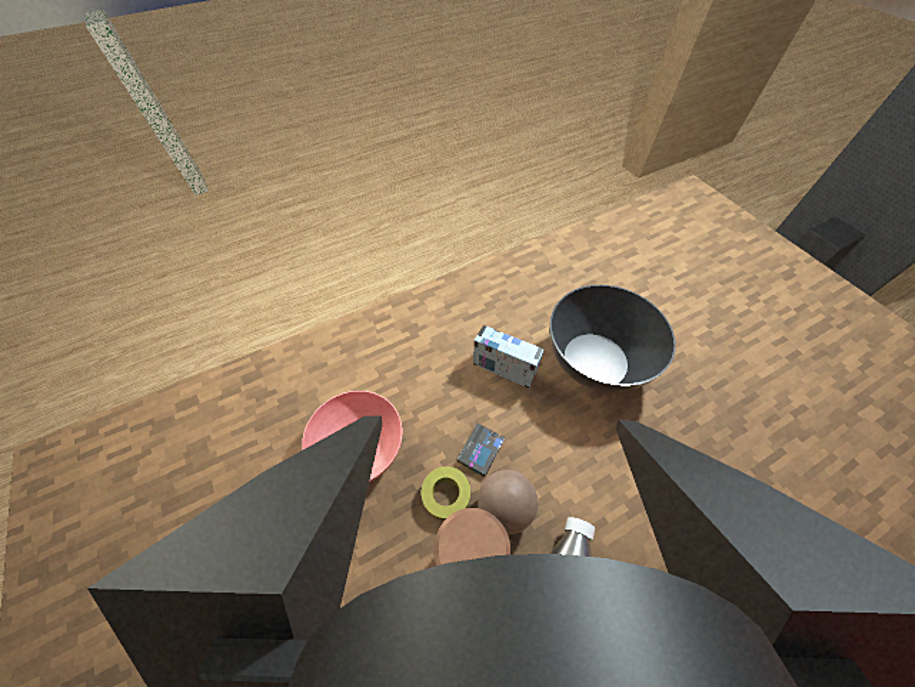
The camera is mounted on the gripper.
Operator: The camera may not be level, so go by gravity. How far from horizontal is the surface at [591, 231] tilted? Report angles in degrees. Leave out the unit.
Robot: 0
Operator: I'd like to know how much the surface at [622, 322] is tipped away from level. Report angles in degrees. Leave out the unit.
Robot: 61
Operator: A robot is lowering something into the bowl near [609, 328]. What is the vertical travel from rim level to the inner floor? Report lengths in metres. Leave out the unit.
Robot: 0.073
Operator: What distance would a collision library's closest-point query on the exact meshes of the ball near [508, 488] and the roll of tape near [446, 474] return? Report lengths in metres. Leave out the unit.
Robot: 0.011
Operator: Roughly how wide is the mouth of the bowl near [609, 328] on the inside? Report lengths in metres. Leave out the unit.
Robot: 0.153
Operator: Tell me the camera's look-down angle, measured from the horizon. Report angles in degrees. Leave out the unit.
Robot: 57
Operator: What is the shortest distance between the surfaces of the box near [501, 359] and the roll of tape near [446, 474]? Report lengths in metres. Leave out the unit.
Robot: 0.150
